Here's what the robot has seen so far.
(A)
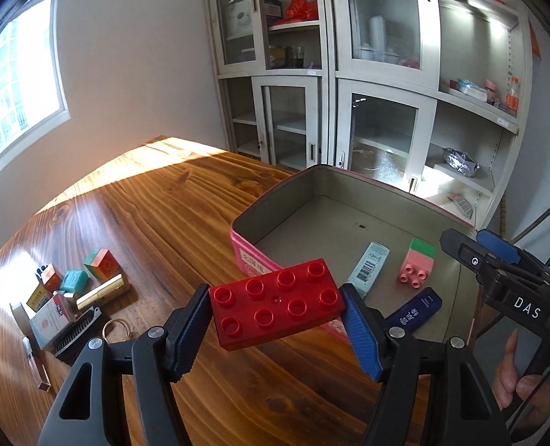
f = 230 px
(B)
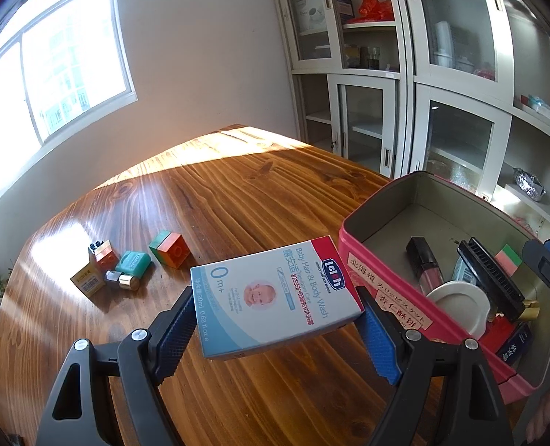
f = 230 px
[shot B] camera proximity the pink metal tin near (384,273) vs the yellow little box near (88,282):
the pink metal tin
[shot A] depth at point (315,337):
7.2 inches
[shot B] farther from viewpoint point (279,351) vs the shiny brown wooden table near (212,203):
the shiny brown wooden table near (212,203)
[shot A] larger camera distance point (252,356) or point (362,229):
point (362,229)
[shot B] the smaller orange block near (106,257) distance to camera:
9.8 inches
